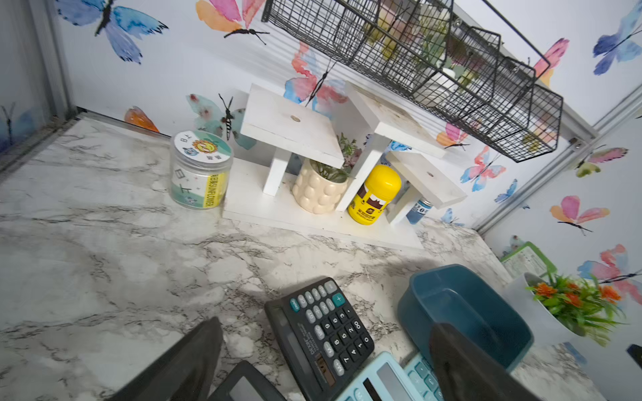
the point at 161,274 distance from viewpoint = 277 mm
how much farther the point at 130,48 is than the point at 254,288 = 56 mm
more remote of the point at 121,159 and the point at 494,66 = the point at 494,66
